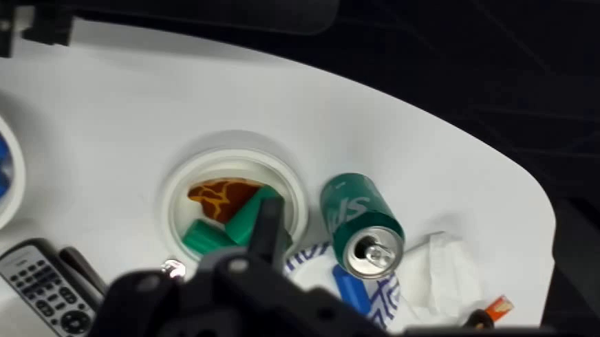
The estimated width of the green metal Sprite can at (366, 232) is 5.8 cm.
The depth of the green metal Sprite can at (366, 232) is 43.8 cm.
